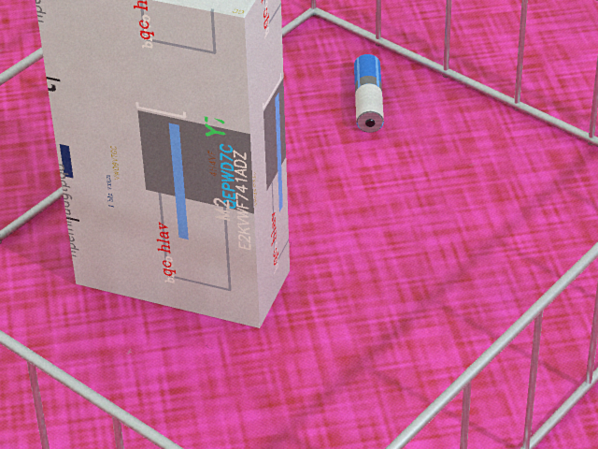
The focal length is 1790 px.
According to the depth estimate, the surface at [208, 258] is 81.0 cm from the camera.
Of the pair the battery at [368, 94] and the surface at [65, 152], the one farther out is the battery at [368, 94].
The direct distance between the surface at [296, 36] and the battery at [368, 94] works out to 8.3 cm.
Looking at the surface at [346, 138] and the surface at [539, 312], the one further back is the surface at [346, 138].
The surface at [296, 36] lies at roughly 100.0 cm from the camera.
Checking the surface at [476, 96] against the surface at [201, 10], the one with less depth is the surface at [201, 10].
